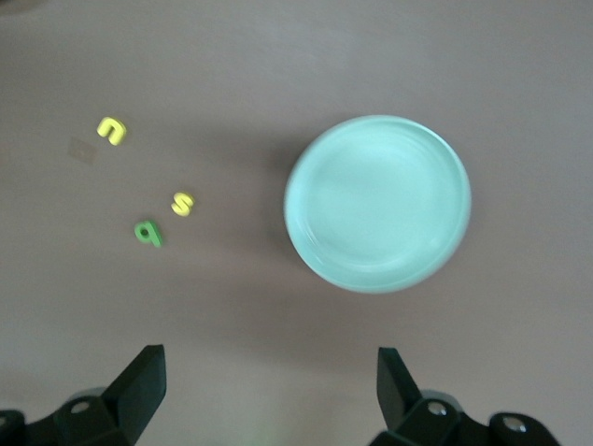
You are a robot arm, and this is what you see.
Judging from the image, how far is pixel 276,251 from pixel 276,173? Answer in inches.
3.7 inches.
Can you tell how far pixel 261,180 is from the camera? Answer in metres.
0.411 metres.
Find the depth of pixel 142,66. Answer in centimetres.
37.5 centimetres.
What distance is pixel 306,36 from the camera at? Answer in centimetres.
36.0 centimetres.
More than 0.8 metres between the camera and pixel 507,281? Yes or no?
No.
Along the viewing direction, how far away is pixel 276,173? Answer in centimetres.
40.8 centimetres.
